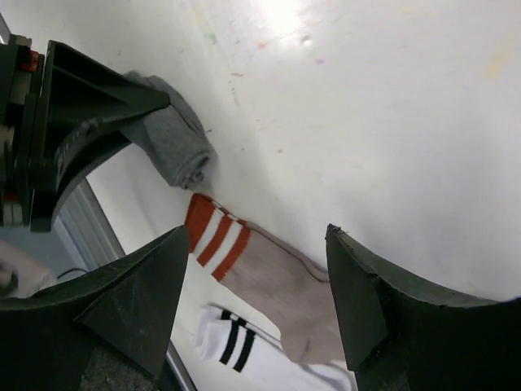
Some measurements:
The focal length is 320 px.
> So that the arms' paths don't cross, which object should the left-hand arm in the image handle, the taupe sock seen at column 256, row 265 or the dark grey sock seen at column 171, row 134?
the dark grey sock
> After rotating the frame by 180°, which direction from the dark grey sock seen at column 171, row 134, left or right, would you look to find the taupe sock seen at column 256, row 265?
left
